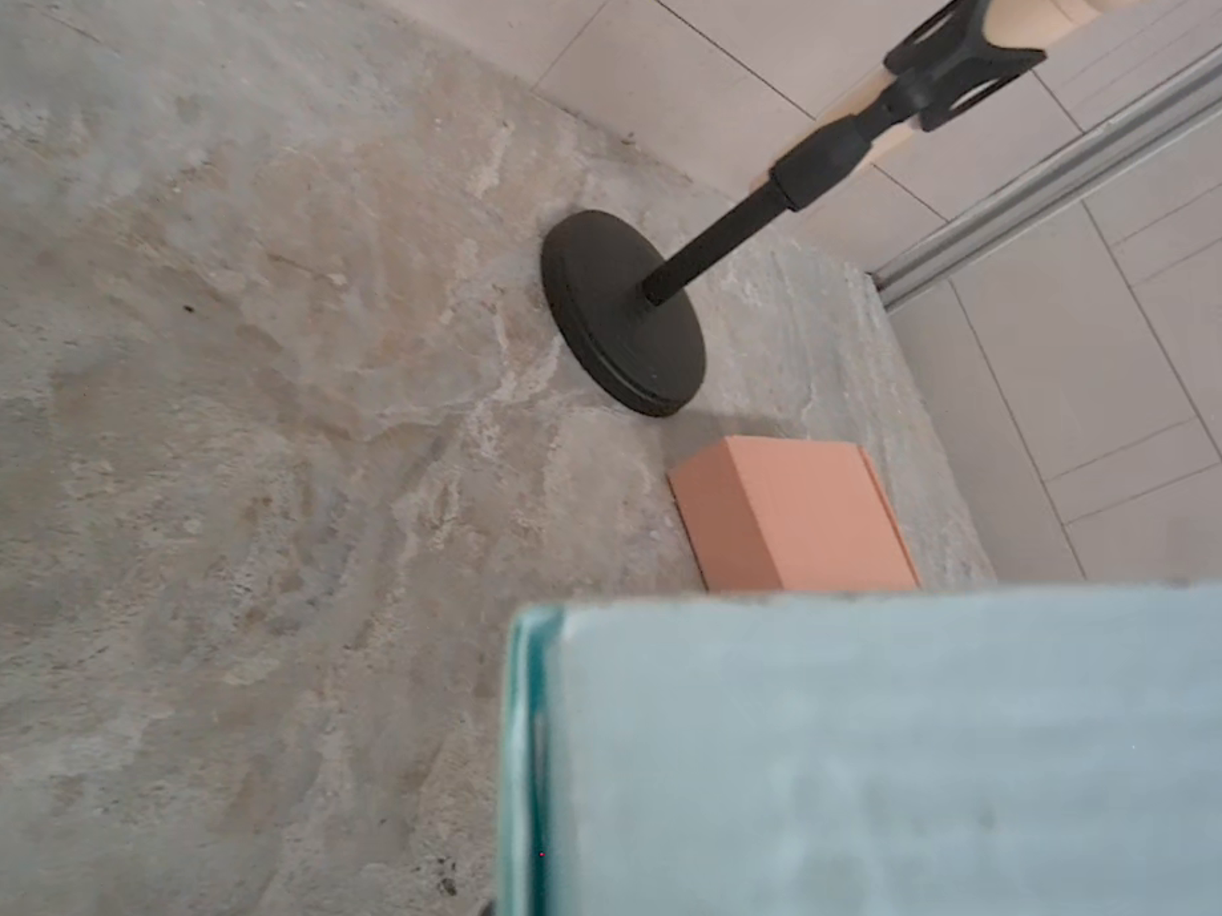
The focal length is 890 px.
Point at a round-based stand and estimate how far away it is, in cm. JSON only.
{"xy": [641, 347], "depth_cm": 46.3}
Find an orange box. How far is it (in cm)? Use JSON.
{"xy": [783, 501], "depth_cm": 44.3}
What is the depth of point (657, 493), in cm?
44.8
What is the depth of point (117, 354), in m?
0.279
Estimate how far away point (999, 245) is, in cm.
83.0
